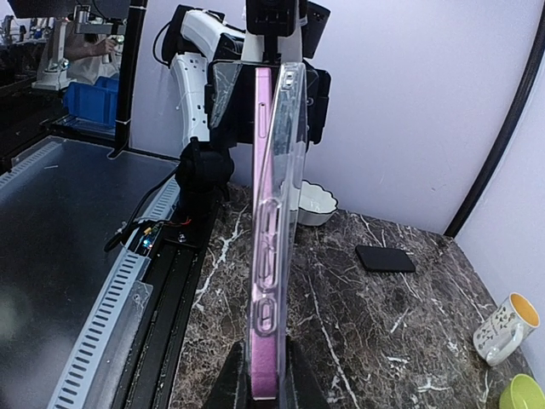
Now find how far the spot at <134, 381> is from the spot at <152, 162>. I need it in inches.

Straight line: 20.6in.

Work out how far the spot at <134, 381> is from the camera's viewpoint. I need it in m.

It's roughly 0.266m from the lens.

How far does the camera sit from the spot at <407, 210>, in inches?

Estimated at 31.4in.

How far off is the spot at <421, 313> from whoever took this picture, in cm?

Somewhere near 46.9cm.

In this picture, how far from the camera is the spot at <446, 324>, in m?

Approximately 0.457m.

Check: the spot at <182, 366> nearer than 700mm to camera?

yep

